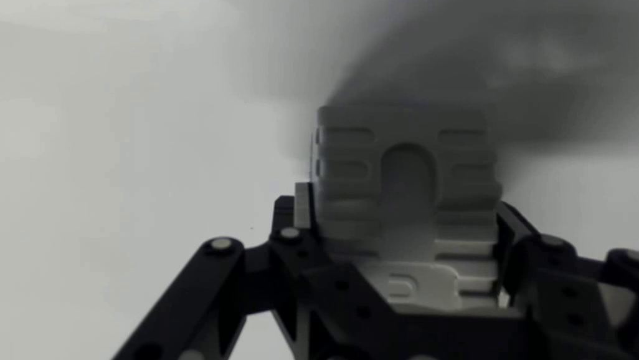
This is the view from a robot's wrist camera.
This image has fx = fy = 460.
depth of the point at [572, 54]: 7.0 inches.
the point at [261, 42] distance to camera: 6.9 inches.
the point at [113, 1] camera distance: 6.6 inches.
